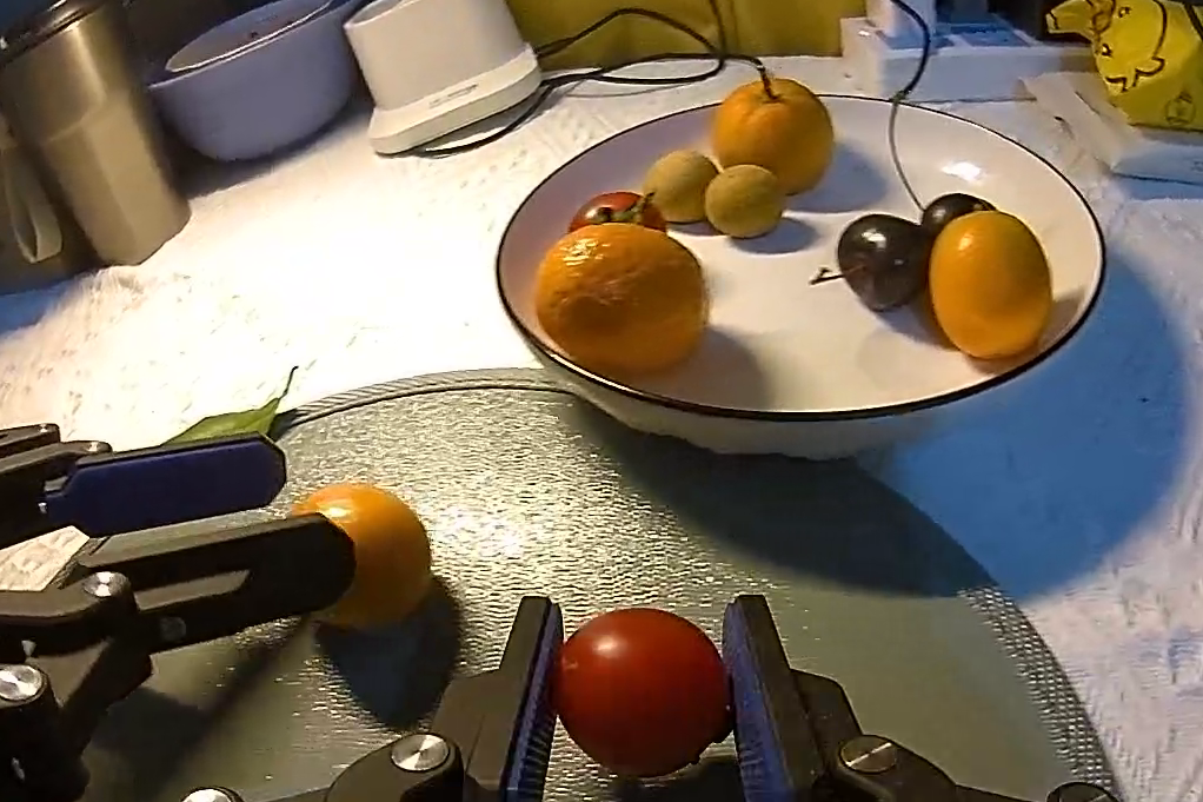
I need the width of the red tomato at <639, 689>. (in centimetres) Leave out the unit.
2.6
depth from camera for the power strip at <979, 63>
(in centimetres) Leave out the unit.
28.2
